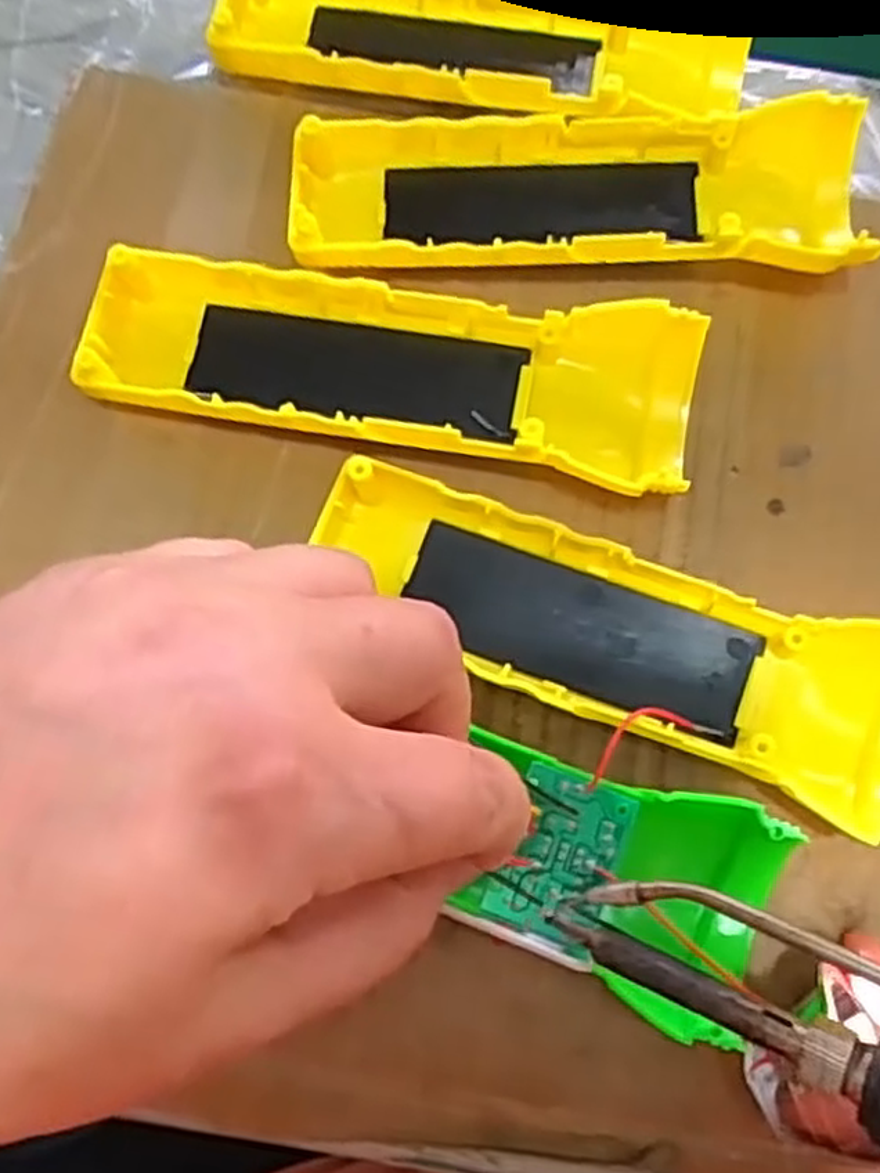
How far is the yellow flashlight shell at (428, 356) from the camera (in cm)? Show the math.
Edges: (83, 324), (693, 404)
Real size ~ 16.7 cm
Size in the image = sqrt((693 - 83)**2 + (404 - 324)**2) = 615 px
Focal length ~ 940 px
Distance = focal length * real size / size in the image = 940 * 16.7 / 615 = 25.5 cm
